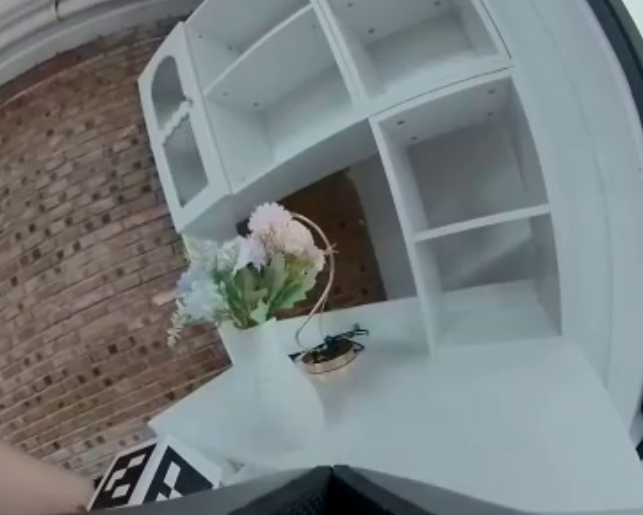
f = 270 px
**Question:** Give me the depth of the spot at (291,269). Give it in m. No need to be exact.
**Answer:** 0.39m

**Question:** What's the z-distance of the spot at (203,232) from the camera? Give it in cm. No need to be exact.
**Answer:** 99cm

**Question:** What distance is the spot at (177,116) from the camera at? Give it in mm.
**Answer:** 819mm

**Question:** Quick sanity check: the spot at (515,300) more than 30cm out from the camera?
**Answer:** yes

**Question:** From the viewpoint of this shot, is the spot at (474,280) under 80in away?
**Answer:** yes

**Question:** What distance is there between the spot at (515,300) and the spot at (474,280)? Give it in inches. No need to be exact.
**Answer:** 8in

